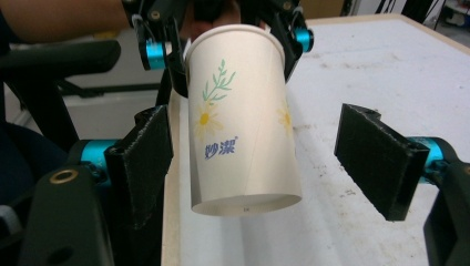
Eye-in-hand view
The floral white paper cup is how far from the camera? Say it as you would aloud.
Nine centimetres.
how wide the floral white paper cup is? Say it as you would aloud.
Four centimetres.
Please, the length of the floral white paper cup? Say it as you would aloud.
Nine centimetres.
